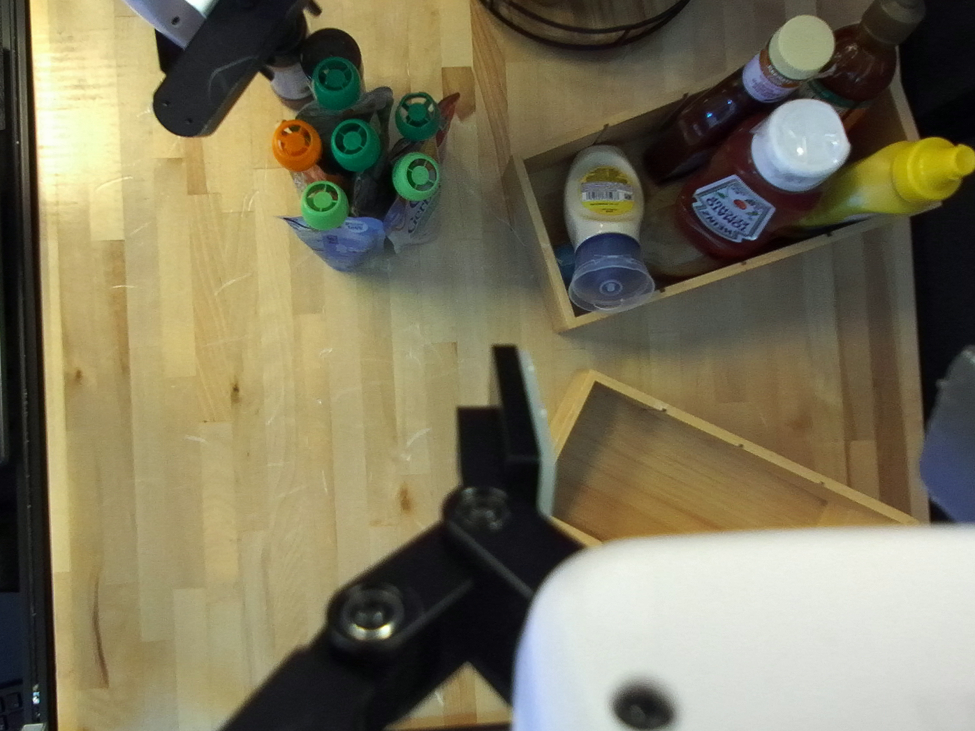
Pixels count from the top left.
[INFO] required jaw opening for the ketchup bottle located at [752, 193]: 71 mm.
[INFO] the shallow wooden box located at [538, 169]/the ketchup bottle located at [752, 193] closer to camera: The ketchup bottle.
